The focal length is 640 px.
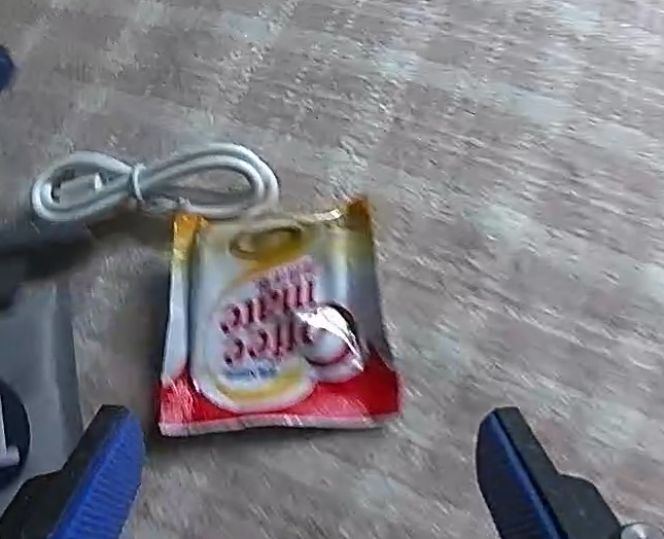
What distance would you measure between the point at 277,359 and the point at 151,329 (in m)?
0.04

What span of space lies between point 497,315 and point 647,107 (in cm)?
8.7

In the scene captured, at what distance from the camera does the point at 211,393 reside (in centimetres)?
16.9

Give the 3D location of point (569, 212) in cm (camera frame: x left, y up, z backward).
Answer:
(-7.0, 1.6, -17.8)

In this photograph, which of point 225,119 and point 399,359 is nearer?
point 399,359

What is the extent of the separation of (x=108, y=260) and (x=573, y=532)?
0.529 ft

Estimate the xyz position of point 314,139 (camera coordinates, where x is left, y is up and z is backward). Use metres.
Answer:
(0.005, 0.041, -0.197)

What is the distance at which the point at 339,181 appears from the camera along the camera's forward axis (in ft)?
0.63

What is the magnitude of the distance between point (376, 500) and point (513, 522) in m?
0.07

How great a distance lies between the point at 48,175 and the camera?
0.663ft

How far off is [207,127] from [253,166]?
0.03 m

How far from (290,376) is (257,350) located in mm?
12

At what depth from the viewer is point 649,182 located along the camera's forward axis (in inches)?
6.94

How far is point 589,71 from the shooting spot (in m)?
0.19

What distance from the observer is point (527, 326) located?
170 millimetres

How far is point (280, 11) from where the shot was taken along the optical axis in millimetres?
216

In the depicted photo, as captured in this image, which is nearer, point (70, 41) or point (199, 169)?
point (199, 169)

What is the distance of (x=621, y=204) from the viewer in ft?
0.58

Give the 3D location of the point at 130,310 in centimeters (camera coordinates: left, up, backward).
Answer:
(6.2, -1.3, -19.0)

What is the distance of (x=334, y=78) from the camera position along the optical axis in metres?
0.20

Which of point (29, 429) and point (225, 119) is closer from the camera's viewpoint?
point (29, 429)
